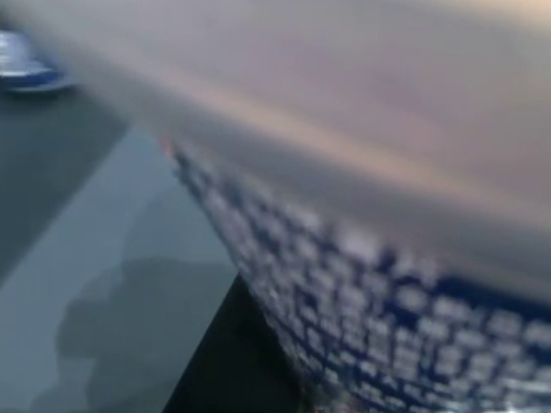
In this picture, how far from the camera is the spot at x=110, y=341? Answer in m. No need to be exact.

About 0.25 metres.

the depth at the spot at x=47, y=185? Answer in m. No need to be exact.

It's about 0.29 metres away.

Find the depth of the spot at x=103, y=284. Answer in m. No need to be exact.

0.27 metres from the camera.

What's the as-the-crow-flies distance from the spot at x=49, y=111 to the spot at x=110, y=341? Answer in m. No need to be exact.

It's about 0.14 metres.

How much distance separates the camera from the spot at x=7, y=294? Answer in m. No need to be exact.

0.26 metres.

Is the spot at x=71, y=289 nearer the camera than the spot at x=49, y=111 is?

yes

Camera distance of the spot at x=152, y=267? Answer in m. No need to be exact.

Around 0.27 metres.

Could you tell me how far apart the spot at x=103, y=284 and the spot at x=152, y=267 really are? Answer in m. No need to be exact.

I get 0.02 metres.

